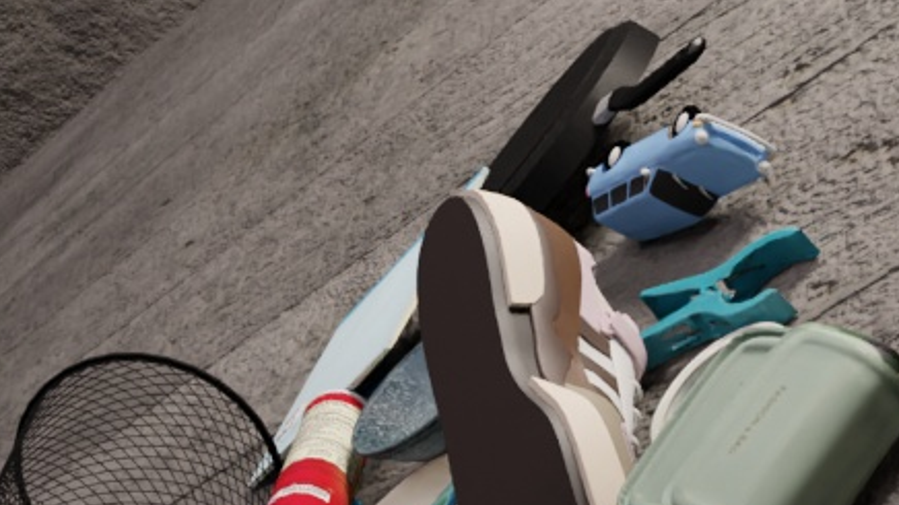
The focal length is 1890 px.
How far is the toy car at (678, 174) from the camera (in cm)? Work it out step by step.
Endpoints: (598, 224), (752, 132)
Physical size ≈ 11.1 cm
Size in pixels = √((752 - 598)² + (224 - 132)²) = 179 px
Distance = focal length · physical size / size in pixels = 1890 · 11.1 / 179 = 117.2 cm
